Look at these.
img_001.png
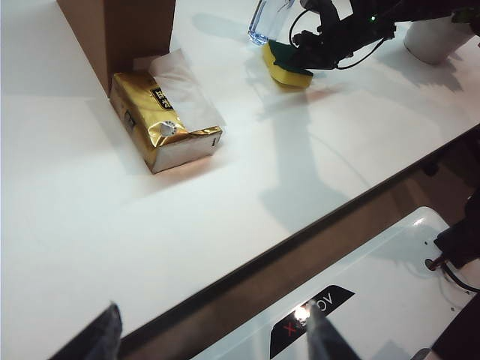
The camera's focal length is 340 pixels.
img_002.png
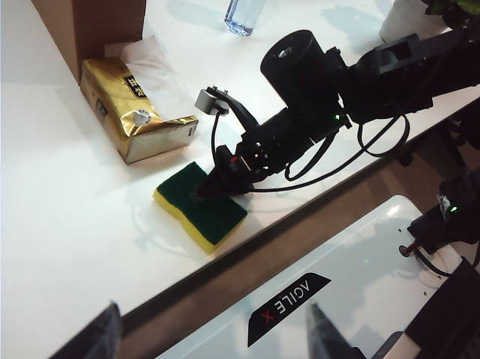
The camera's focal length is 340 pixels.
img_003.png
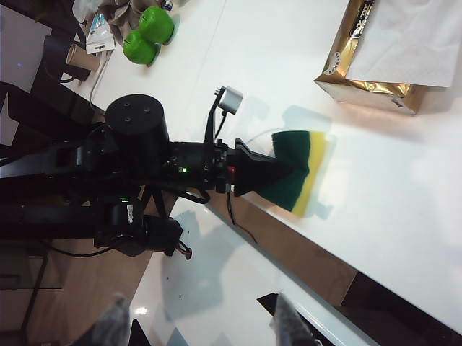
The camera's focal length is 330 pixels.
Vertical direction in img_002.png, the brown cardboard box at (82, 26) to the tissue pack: down.
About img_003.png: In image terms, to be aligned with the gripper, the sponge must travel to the left.
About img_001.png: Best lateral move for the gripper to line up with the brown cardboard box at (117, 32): left.
